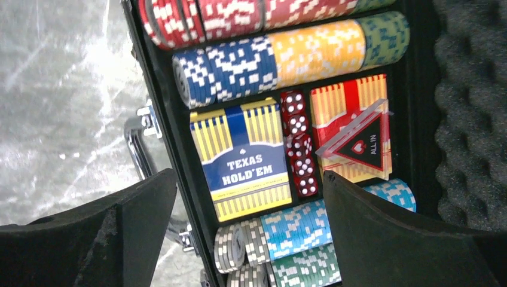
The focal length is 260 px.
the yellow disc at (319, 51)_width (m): 0.04
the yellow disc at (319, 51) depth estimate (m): 0.18
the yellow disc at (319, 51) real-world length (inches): 3
